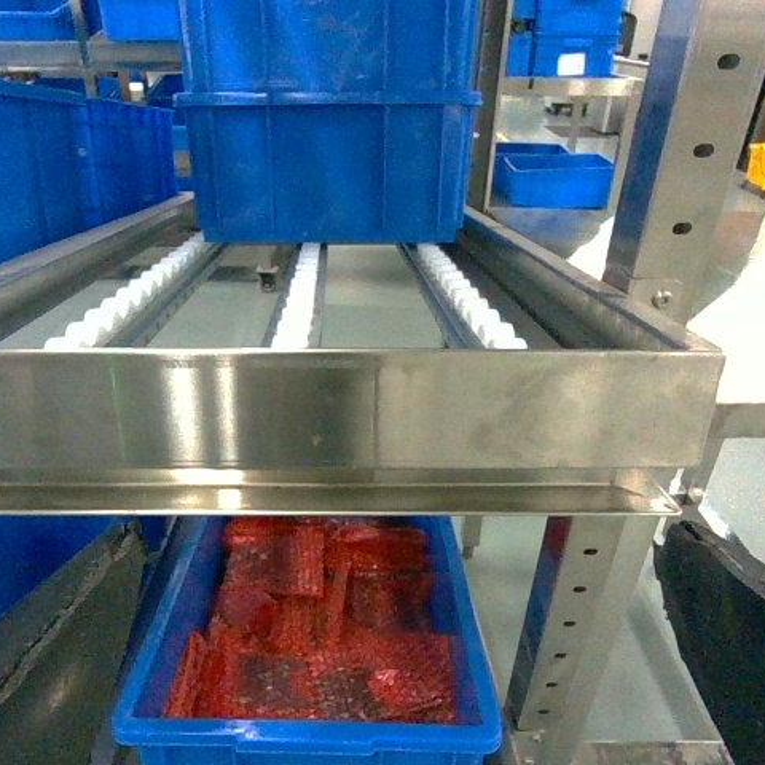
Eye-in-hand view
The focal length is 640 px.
Question: To pick up the large bright-blue plastic crate near <290, 166>, how wide is it across in mm? Roughly is fine.
Answer: ~164 millimetres

Question: Depth reading at the large bright-blue plastic crate near <290, 166> in mm? Roughly is fine.
Answer: ~753 millimetres

Question: Compute the real length of the large bright-blue plastic crate near <290, 166>. Measure in mm. Roughly is fine.
Answer: ~325 millimetres

